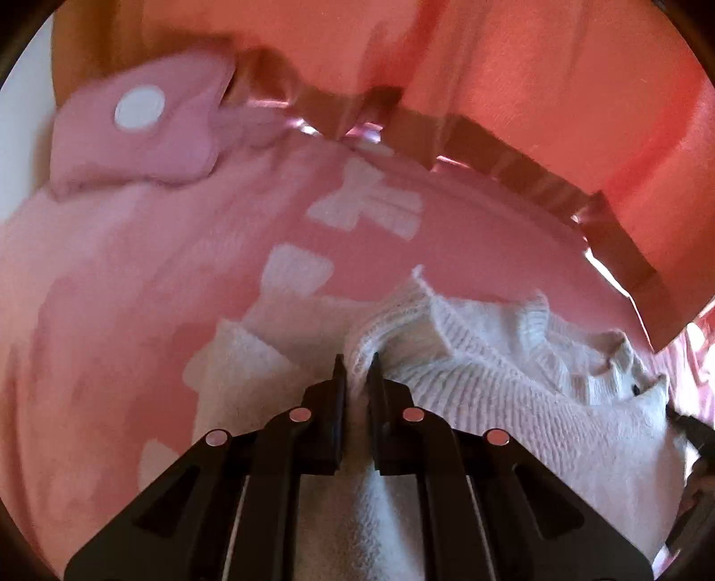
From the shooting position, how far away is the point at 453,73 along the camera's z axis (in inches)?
7.89

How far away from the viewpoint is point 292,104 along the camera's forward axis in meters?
0.259

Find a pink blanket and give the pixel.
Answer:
(111, 286)

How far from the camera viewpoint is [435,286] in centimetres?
20.5

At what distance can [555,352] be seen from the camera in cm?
18.1

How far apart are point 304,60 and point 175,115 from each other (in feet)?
0.448

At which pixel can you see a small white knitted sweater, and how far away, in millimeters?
(500, 375), 154 millimeters

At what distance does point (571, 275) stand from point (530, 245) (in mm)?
76

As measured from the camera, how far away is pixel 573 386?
16.6 centimetres

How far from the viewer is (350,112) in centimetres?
26.6

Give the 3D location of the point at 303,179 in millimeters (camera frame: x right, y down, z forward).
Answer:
(-50, -106, 244)

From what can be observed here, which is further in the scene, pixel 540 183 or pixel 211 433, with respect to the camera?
pixel 540 183

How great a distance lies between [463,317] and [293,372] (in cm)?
11.3

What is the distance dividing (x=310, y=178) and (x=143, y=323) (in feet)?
0.631

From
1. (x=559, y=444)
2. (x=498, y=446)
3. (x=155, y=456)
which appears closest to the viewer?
(x=498, y=446)

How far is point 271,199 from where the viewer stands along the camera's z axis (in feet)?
0.718

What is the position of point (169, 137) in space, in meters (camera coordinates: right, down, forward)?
(-0.173, -0.143, 0.182)

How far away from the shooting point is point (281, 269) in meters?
0.180

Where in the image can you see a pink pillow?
(133, 130)

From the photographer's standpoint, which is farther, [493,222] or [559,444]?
[493,222]
